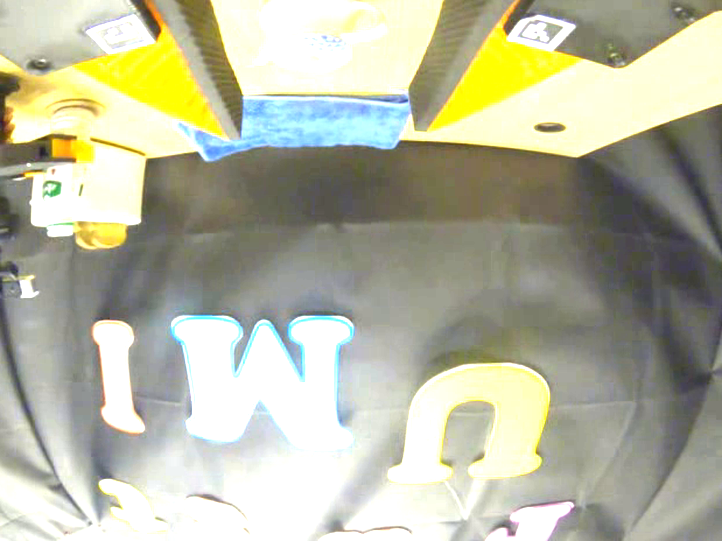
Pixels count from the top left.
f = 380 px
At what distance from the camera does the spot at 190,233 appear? The estimated depth of the spot at 190,233 from the camera is 71.8 cm.
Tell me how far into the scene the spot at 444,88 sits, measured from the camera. The estimated depth of the spot at 444,88 from the camera is 11.3 cm.
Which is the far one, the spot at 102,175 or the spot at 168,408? In terms of distance to the camera, between the spot at 102,175 and the spot at 168,408 the larger belongs to the spot at 168,408.
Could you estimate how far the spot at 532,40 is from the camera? Looking through the camera, the spot at 532,40 is about 7.0 cm away.
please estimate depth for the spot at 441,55 From the lens, the spot at 441,55 is about 10.3 cm away.
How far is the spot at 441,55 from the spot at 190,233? Measured in 3D, the distance from the spot at 441,55 to the spot at 190,233 is 72.4 cm.
